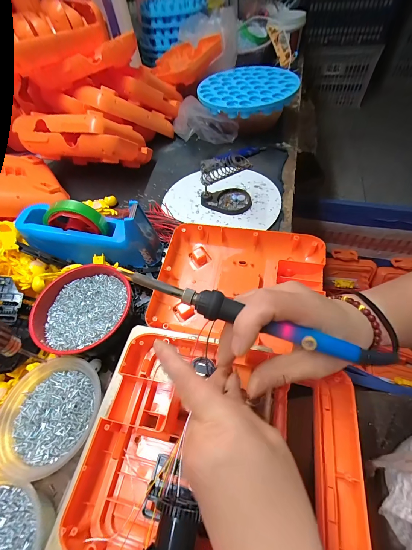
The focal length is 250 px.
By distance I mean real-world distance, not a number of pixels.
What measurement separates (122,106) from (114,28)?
1.017 feet

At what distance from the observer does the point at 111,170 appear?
593 mm

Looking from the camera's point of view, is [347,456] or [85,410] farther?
[85,410]

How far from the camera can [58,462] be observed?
0.800 ft

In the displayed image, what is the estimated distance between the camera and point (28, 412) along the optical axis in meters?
0.277

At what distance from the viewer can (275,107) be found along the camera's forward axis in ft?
1.769

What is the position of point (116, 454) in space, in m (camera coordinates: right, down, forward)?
(-0.083, 0.167, 0.237)

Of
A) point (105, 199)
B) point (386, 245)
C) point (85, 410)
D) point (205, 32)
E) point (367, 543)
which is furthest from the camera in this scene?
point (386, 245)

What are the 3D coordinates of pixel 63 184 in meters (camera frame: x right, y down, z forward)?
(-0.305, -0.194, 0.540)

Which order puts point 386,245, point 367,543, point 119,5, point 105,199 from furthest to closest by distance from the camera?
point 386,245 > point 119,5 > point 105,199 > point 367,543

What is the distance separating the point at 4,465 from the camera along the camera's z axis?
242mm

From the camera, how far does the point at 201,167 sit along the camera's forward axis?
569 millimetres

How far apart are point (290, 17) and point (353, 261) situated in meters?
0.881

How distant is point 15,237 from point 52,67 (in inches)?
13.65

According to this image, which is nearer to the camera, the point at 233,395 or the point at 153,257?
the point at 233,395

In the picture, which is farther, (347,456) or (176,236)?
(176,236)

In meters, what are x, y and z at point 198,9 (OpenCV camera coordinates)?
(-0.023, -0.779, 0.740)

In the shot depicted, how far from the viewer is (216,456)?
14.2 centimetres

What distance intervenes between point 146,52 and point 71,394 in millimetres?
1071

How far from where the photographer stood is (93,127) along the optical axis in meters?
0.444

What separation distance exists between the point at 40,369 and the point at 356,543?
335 mm

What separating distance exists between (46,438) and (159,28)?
104.2 centimetres

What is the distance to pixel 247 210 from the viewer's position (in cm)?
49.1
